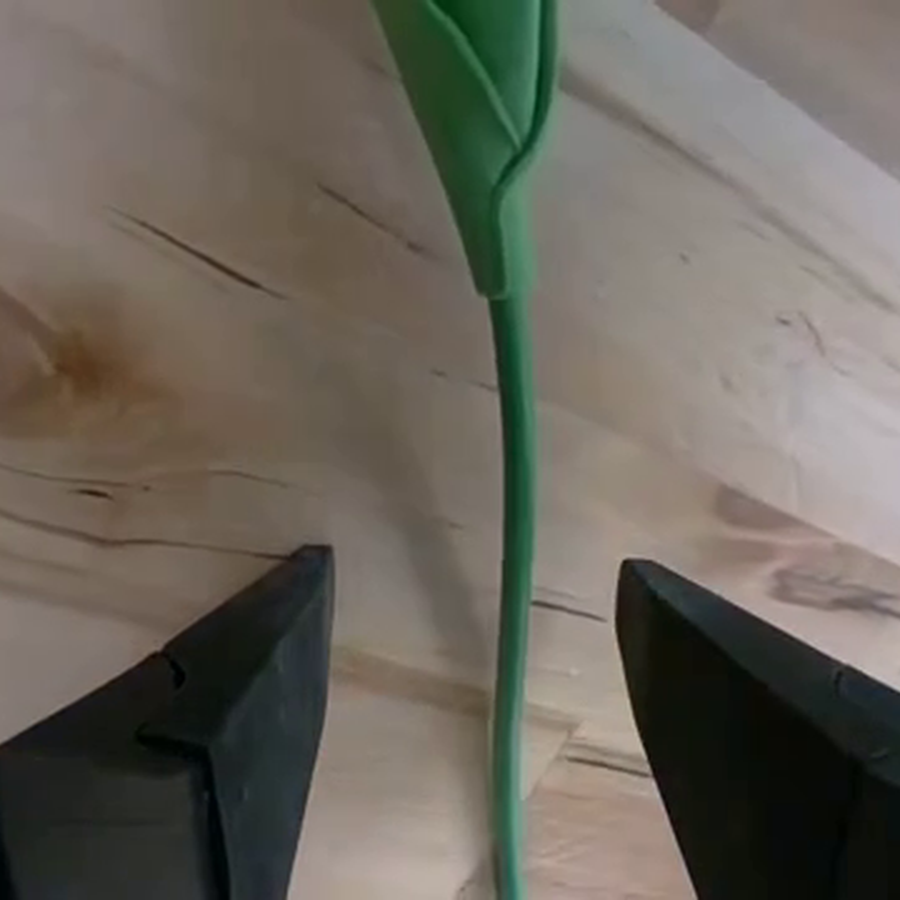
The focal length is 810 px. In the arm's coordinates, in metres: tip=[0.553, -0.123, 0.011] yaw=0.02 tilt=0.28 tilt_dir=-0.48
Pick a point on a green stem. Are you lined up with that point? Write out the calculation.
Green stem: pixel (518, 503)
Where the gripper would land: (487, 597)
Gap right in the picture ≈ 0.002 m
Gap up in the picture ≈ 0.017 m
Picture right, in the arm's axes = (cos(yaw), sin(yaw)) = (cos(0.02), sin(0.02)) = (1.000, 0.020)
Picture up, in the arm's axes = (-sin(yaw), cos(yaw)) = (-0.020, 1.000)
Move = gap right · picture right + gap up · picture up = 0.002 · (1.000, 0.020) + 0.017 · (-0.020, 1.000) = (0.002, 0.017) m
New position = tip + move = (0.553, -0.123) + (0.002, 0.017) = (0.555, -0.106) m
Distance to move = √(0.002² + 0.017²) = 0.017 m
Lined up (within 0.02 m)? 0.017 < 0.02, so yes
